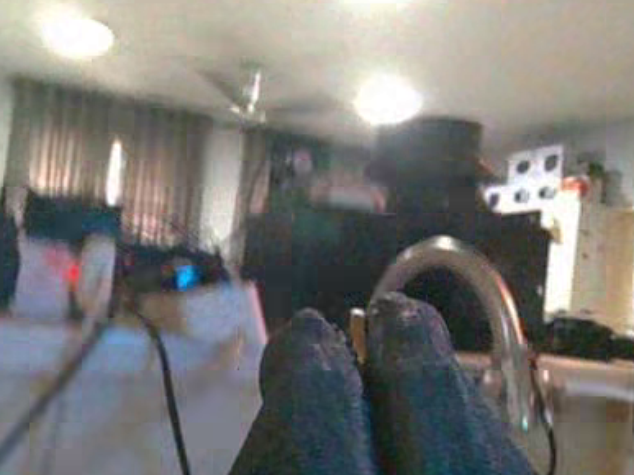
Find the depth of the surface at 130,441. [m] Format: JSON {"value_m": 0.515}
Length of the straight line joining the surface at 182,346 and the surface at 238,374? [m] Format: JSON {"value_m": 0.059}
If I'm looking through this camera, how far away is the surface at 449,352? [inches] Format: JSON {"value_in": 3.3}
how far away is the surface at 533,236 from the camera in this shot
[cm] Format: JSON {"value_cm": 76.4}
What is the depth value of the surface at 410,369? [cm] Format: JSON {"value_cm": 7.7}
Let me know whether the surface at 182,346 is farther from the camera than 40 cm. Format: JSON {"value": true}
